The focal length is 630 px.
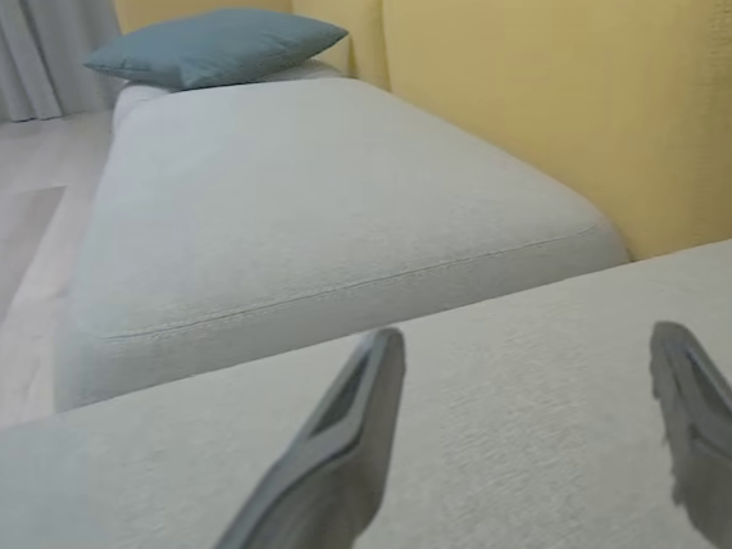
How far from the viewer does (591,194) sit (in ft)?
2.501

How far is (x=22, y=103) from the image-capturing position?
11.371ft

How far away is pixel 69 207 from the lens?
206.8cm

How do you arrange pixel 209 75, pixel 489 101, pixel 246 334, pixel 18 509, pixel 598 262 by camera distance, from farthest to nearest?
pixel 209 75
pixel 489 101
pixel 598 262
pixel 246 334
pixel 18 509

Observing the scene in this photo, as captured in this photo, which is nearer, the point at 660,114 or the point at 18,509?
the point at 18,509

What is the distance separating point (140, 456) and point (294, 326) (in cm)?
24.1

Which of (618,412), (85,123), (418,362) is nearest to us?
(618,412)

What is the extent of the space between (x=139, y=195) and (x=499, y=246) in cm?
45.2

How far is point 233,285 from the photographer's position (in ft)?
1.940

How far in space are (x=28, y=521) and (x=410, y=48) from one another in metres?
1.234

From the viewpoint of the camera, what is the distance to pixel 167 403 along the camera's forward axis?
15.48 inches

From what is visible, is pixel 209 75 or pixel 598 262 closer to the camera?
pixel 598 262

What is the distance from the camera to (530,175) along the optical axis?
77.3cm

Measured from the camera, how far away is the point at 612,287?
427 mm

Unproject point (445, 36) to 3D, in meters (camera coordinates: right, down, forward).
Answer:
(0.146, -0.439, 1.162)

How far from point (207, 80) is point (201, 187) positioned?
0.857 m

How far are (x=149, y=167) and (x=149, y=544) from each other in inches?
28.51

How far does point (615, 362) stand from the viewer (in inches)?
13.06

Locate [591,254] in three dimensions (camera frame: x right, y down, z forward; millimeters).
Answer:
(239, -22, 642)

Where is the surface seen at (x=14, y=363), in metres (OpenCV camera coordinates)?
(-0.600, 0.158, 1.252)

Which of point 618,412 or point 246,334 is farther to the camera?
point 246,334

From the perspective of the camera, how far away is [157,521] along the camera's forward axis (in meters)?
0.293

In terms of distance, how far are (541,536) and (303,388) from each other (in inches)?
7.07
